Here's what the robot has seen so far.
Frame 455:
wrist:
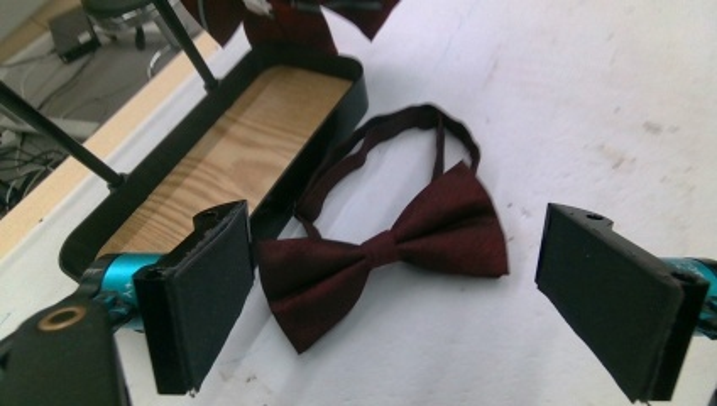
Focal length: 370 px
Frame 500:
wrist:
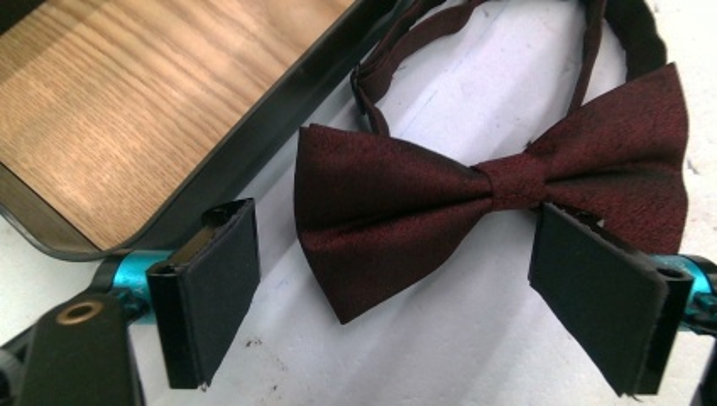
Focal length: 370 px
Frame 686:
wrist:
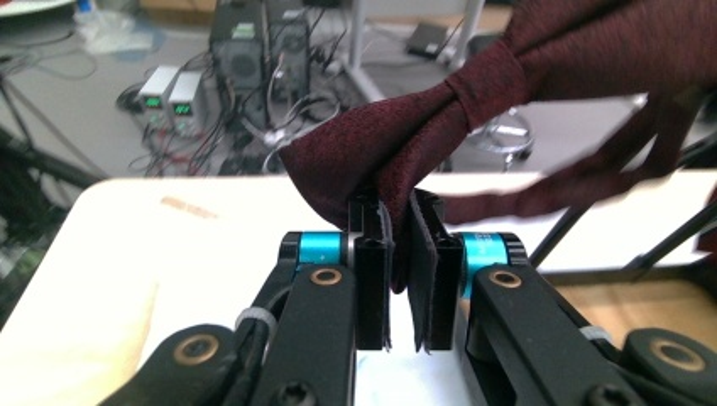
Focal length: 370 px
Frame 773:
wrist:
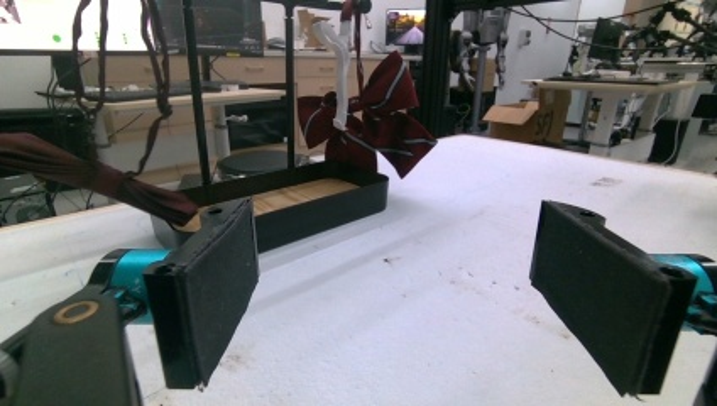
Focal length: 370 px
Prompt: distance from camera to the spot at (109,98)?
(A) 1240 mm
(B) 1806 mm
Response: A

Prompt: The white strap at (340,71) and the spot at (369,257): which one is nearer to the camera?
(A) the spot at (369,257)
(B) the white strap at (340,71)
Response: A

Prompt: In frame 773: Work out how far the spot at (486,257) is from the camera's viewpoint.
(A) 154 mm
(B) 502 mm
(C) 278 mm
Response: C

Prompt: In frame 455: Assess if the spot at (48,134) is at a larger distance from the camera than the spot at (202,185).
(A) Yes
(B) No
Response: B

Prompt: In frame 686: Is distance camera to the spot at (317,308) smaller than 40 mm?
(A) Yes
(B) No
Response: B

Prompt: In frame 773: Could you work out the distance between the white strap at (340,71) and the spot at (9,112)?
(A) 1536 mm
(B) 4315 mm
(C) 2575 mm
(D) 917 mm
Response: C

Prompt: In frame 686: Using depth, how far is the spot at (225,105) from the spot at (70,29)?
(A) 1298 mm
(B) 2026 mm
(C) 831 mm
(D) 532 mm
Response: A

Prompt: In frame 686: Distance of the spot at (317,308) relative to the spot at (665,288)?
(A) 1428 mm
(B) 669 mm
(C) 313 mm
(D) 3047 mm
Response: C

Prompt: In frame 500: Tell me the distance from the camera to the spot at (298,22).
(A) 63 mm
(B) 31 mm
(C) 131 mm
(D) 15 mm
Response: C

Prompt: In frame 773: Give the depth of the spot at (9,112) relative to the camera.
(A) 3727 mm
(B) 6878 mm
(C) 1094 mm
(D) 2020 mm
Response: D

